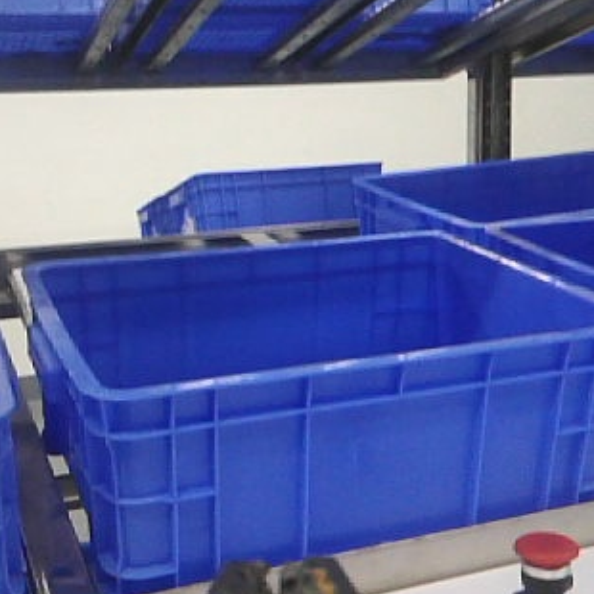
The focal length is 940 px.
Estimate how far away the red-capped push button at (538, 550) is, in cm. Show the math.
Actual size ≈ 3.8 cm
Edge pixels: (516, 550), (579, 550)
Size in pixels = 579 - 516 = 63 px
Distance = focal length × actual size / size in pixels = 940 × 3.8 / 63 = 56.7 cm
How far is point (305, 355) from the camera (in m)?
0.958
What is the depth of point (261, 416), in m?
0.607
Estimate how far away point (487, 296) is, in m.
0.897
